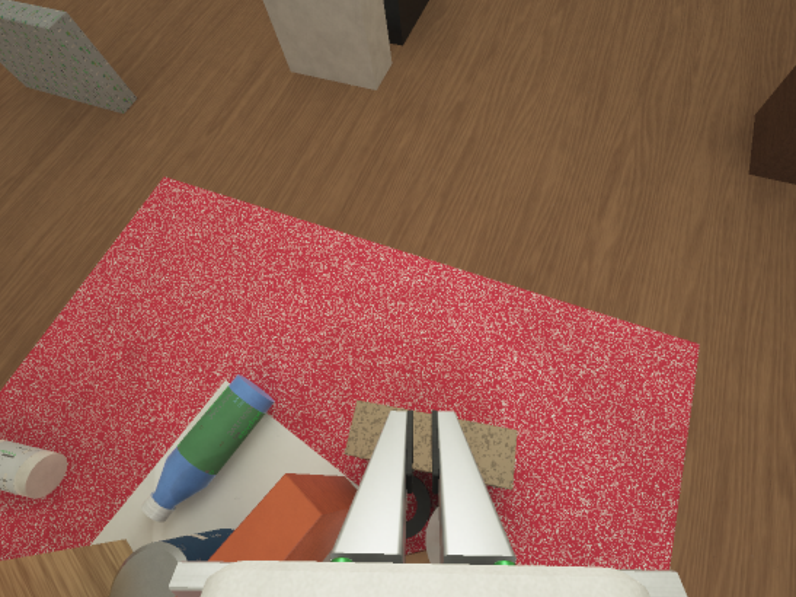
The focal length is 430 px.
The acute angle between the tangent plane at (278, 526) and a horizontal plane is 0°.
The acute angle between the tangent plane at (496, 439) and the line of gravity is 90°.
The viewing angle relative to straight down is 24°.
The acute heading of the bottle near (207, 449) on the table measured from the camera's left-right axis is 54°.
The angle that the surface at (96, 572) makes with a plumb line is 0°.
